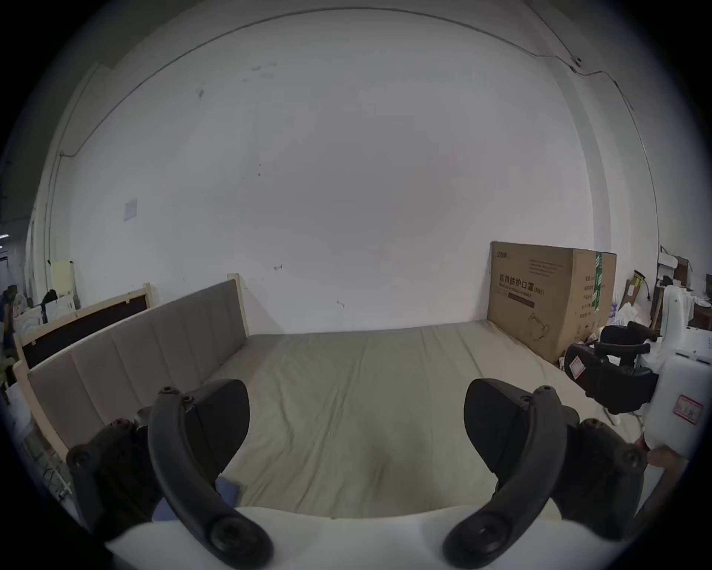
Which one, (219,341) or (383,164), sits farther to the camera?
(383,164)

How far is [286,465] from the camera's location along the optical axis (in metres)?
0.36

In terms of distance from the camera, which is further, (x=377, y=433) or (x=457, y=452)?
(x=377, y=433)

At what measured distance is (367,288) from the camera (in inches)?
44.61

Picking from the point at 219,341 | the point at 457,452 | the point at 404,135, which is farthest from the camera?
the point at 404,135

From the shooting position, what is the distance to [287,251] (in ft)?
3.57

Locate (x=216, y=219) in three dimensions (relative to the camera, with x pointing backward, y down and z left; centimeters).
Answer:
(-103.7, -39.9, 83.4)

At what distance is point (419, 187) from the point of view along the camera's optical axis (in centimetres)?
102.0

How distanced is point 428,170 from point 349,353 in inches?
40.71

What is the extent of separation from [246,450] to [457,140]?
1648mm

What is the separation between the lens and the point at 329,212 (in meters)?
1.05

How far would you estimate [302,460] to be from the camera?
386 millimetres

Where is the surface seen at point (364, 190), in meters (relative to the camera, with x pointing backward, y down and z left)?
(-1.026, -0.495, -0.044)

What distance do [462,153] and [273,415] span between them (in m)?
1.52

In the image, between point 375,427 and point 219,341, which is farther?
point 219,341

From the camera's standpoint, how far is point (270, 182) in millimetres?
1006

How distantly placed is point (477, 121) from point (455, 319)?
4.170ft

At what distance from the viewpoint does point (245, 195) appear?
101.6 cm

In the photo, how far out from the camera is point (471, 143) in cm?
94.8

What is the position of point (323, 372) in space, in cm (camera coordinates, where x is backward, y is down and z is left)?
(-77.9, 33.9, 12.9)

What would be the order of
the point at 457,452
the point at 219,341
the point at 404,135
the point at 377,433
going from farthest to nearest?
the point at 404,135 → the point at 219,341 → the point at 377,433 → the point at 457,452

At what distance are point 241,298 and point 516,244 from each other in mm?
1550

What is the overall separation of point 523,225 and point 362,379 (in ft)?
4.36
